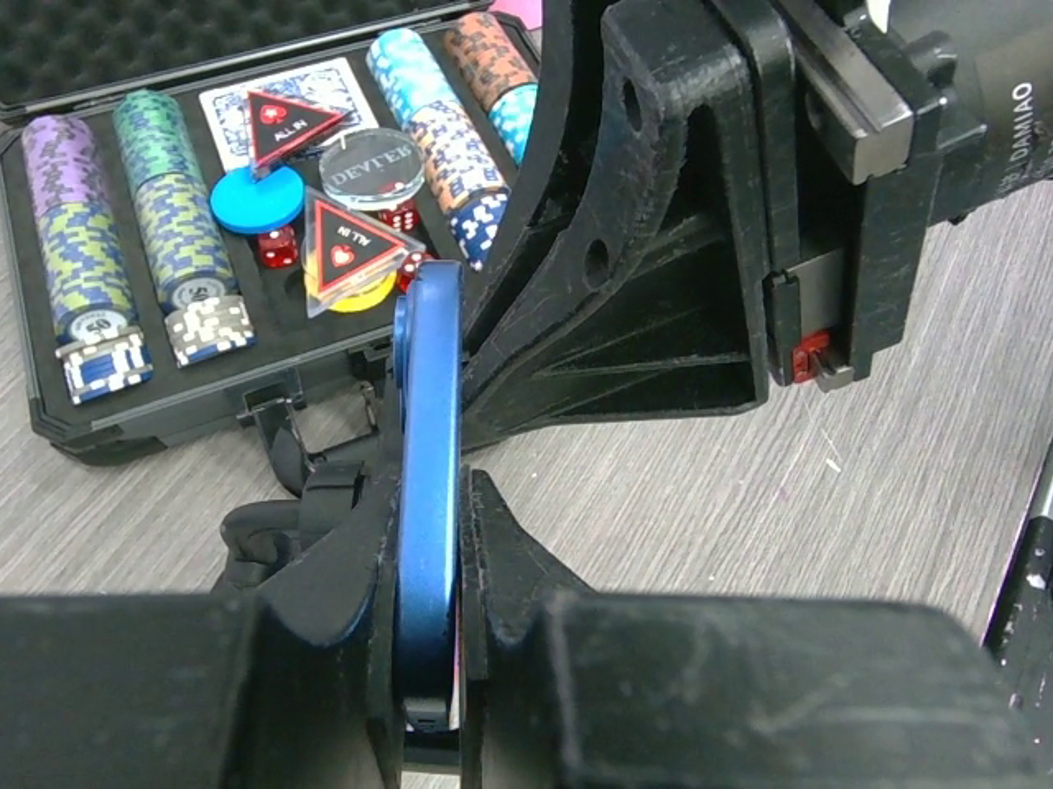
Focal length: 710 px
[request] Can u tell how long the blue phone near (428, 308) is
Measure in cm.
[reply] Approximately 7.1 cm.
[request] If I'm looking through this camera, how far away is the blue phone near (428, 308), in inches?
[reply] That's 4.4 in.
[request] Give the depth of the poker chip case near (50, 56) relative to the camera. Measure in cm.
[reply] Close to 42.5 cm.
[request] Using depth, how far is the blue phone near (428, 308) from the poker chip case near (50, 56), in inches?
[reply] 17.1 in or so.
